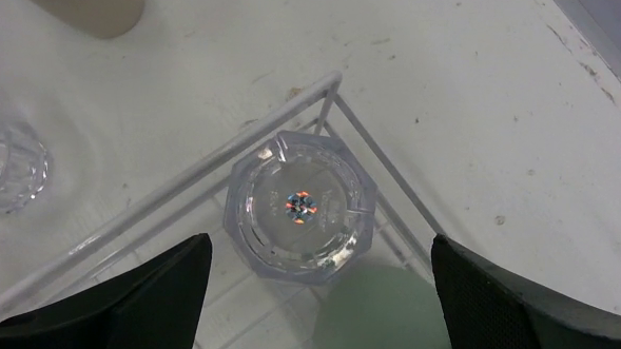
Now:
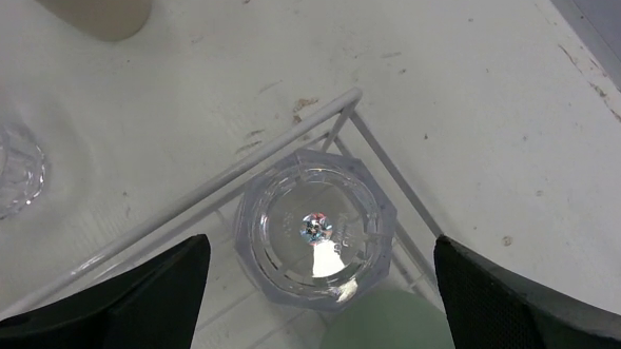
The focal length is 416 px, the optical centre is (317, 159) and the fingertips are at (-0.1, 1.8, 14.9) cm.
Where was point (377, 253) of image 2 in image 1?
[361, 228]
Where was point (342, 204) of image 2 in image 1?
[325, 182]
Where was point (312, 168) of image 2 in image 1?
[296, 149]
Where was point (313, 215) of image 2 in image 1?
[298, 194]
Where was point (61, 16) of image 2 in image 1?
[56, 15]
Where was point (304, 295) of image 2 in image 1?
[291, 270]
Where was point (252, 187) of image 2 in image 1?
[239, 169]
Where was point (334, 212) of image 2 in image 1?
[318, 190]
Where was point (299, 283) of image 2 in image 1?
[287, 258]
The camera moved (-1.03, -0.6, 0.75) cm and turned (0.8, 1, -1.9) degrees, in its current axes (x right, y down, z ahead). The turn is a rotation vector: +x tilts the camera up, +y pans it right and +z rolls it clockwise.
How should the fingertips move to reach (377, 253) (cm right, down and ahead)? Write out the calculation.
In image 1: (361, 228)
Lens distortion: small
With the camera's turn undone = (361, 228) rotated by (-0.8, -1, 1.9) degrees = (351, 235)
Shift in x = 351 - 377 = -26 px
Pixels from centre = 351 - 317 = 34 px
Depth = (focal length * move right - pixels from centre * move ahead) / shift = (416 * (-1.03) - 34 * 0.75) / (-26) = (-428.48 - 25.5) / (-26) = -453.98 / (-26) = 17.5 cm
Right of the camera = (x - centre x) * depth / focal length = (377 - 317) * 17.5 / 416 = 2.5 cm
Down from the camera = (y - centre y) * depth / focal length = (253 - 159) * 17.5 / 416 = 4.0 cm
From the fingertips = (right, down, depth) - fingertips = (2.5, 4.0, 17.5) - (-0.1, 1.8, 14.9) = (2.6, 2.2, 2.6) cm
Between the fingers? no
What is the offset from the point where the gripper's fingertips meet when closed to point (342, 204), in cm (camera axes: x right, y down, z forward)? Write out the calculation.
In image 1: (325, 182)
Lens distortion: small
With the camera's turn undone = (325, 182) rotated by (-0.8, -1, 1.9) degrees = (317, 188)
Shift in x = 317 - 342 = -25 px
Pixels from centre = 317 - 317 = 0 px
Depth = (focal length * move right - pixels from centre * move ahead) / shift = (416 * (-1.03) - 0 * 0.75) / (-25) = (-428.48 - 0) / (-25) = -428.48 / (-25) = 17.1 cm
Right of the camera = (x - centre x) * depth / focal length = (342 - 317) * 17.1 / 416 = 1.0 cm
Down from the camera = (y - centre y) * depth / focal length = (204 - 159) * 17.1 / 416 = 1.8 cm
From the fingertips = (right, down, depth) - fingertips = (1.0, 1.8, 17.1) - (-0.1, 1.8, 14.9) = (1.1, 0.0, 2.2) cm
Between the fingers? maybe
